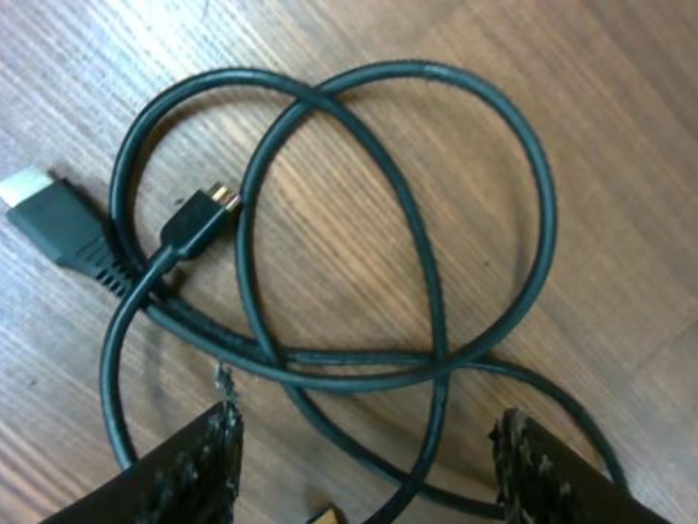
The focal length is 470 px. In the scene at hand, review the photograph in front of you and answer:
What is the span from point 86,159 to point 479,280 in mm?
146

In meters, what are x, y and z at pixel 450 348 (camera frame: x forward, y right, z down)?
(0.185, 0.040, 0.034)

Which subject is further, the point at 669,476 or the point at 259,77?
the point at 669,476

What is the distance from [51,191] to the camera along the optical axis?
0.152 m

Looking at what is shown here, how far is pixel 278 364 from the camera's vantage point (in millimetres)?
170

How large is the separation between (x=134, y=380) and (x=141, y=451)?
0.028 meters

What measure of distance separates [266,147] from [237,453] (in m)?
0.104

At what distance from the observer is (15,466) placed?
174 mm

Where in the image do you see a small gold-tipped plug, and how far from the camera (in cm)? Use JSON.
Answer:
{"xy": [202, 223], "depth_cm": 15.1}

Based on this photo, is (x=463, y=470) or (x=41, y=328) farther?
(x=463, y=470)

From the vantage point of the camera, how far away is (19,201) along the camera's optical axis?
160mm

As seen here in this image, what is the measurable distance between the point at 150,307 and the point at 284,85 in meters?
0.086

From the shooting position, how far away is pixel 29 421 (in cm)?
17.2

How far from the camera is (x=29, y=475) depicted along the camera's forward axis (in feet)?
0.574

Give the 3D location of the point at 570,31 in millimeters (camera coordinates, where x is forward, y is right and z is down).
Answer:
(173, 84, -87)

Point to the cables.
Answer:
(419, 219)

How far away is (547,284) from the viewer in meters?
0.185

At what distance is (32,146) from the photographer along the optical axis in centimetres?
16.0

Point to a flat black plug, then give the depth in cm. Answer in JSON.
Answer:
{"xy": [57, 224], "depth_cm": 15.0}

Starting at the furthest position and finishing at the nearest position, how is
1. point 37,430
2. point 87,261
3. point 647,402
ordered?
1. point 647,402
2. point 37,430
3. point 87,261
